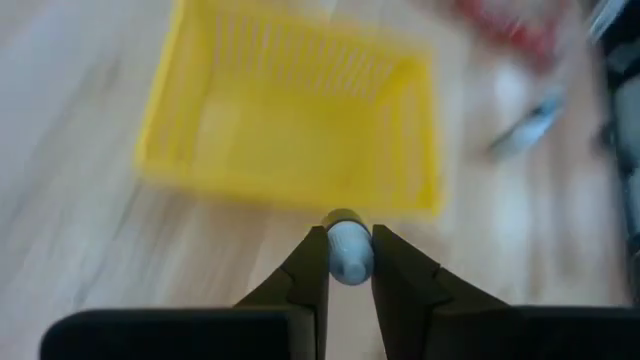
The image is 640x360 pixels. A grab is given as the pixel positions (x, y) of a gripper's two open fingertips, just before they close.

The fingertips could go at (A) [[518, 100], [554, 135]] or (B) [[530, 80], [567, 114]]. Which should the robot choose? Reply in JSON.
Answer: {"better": "A", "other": "misses"}

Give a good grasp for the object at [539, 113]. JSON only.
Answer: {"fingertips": [[522, 106], [549, 134]]}

